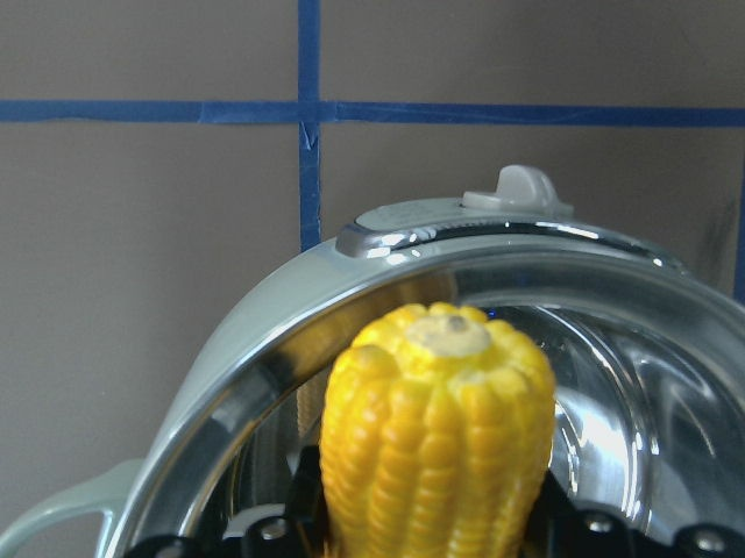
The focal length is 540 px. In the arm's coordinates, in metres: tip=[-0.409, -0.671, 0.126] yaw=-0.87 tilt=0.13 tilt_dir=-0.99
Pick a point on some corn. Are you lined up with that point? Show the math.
Corn: at (438, 423)
Spot straight below the gripper: (417, 473)
Error right in the image ≈ -0.005 m (as if seen from straight overhead; perspective puts the point's pixel right of the landing spot)
Error up in the image ≈ 0.034 m
Image right, in the arm's axes = (cos(yaw), sin(yaw)) = (cos(-0.87), sin(-0.87)) = (0.645, -0.764)
Image up, in the arm's axes = (-sin(yaw), cos(yaw)) = (0.764, 0.645)
Move = error right · image right + error up · image up = -0.005 · (0.645, -0.764) + 0.034 · (0.764, 0.645) = (0.023, 0.026) m
Target = tip + move = (-0.409, -0.671) + (0.023, 0.026) = (-0.386, -0.645) m
Length of the move = √(0.023² + 0.026²) = 0.035 m
Lined up (within 0.02 m)? 0.035 ≥ 0.02, so no
